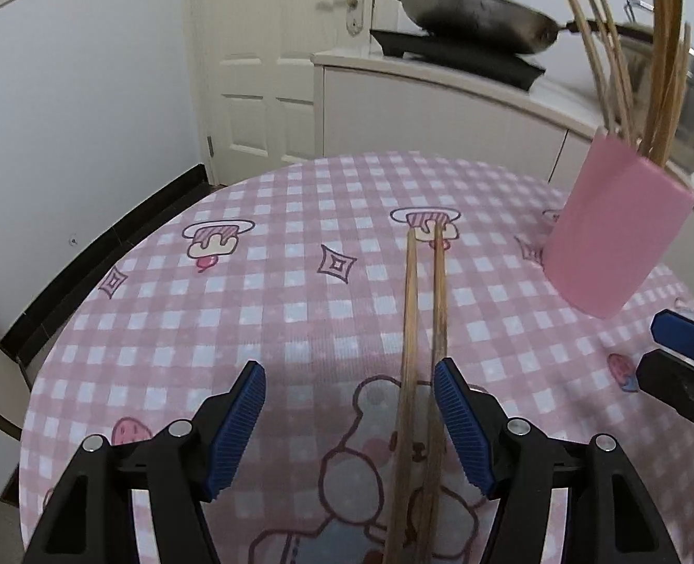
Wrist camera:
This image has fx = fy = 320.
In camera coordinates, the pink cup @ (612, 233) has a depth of 0.134 m.
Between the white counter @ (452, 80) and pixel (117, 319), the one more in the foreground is pixel (117, 319).
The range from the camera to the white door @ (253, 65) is 0.983 m.
